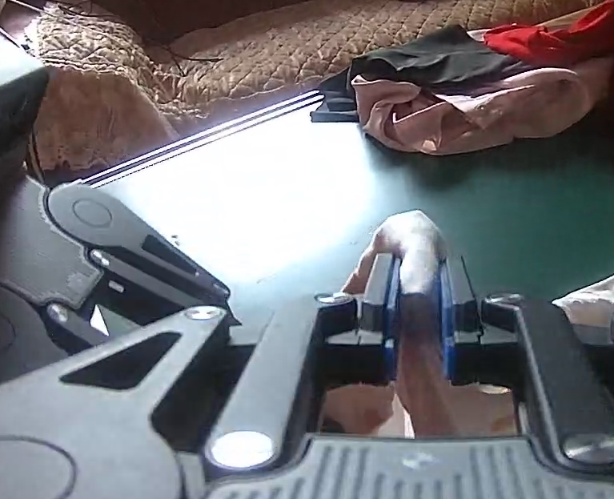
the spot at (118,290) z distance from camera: 22.5 cm
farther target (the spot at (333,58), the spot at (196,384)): the spot at (333,58)
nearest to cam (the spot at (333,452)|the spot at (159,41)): the spot at (333,452)
